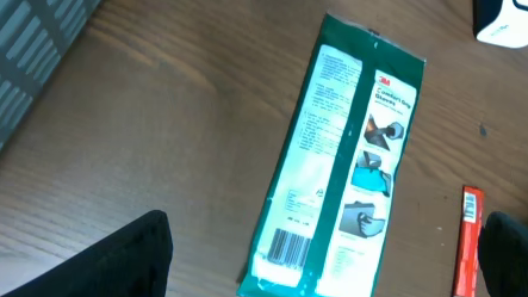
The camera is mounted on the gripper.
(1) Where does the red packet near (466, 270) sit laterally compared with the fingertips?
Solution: right: 166 millimetres
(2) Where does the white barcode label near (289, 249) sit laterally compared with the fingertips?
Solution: left: 32 millimetres
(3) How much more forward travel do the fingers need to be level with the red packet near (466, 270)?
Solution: roughly 241 millimetres
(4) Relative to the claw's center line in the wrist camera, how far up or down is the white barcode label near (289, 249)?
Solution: down: 219 millimetres
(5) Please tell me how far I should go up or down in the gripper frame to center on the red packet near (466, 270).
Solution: down: 304 millimetres
